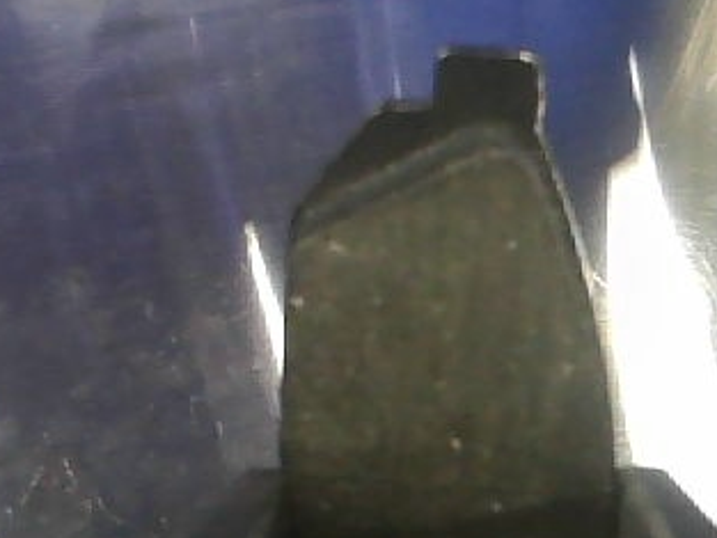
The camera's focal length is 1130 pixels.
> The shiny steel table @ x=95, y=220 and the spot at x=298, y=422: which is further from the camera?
The shiny steel table @ x=95, y=220
